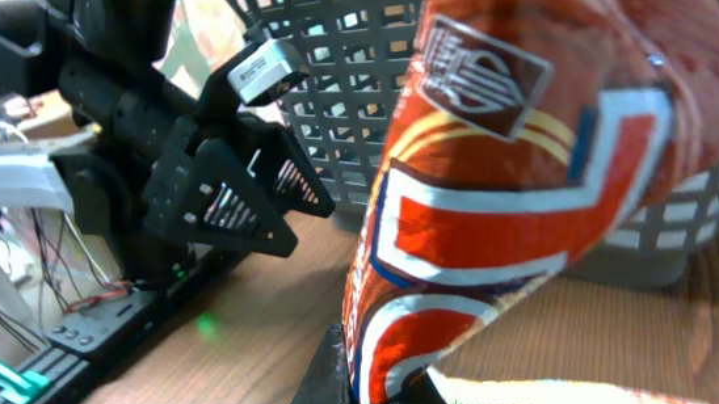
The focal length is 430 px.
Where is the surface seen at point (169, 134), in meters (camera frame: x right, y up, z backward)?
(-0.125, 0.044, -0.277)

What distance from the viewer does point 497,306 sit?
67mm

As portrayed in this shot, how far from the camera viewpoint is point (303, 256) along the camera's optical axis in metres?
0.425

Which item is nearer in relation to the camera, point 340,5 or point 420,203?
point 420,203

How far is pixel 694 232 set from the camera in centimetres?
26.6

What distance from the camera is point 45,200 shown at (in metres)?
0.338

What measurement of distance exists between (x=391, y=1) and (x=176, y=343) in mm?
310

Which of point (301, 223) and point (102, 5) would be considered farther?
point (301, 223)

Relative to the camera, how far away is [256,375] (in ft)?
0.999

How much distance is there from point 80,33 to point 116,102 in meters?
0.046

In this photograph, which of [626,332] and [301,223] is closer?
[626,332]

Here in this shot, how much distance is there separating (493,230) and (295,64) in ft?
0.770

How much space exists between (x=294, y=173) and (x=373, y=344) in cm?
28.3

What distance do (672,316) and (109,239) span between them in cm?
42.4

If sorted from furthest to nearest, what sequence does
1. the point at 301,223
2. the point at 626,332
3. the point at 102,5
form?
the point at 301,223 → the point at 626,332 → the point at 102,5

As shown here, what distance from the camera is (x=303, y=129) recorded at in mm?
374

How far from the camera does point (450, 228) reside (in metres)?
0.063

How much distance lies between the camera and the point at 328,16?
1.011 feet

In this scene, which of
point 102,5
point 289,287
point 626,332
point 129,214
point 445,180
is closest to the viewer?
point 445,180

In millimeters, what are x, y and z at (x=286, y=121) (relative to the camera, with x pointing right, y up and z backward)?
(-65, 72, -378)

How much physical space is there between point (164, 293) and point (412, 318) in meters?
0.368

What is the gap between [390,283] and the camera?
0.068m

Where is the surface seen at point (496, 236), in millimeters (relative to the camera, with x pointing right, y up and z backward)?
(20, -5, -63)
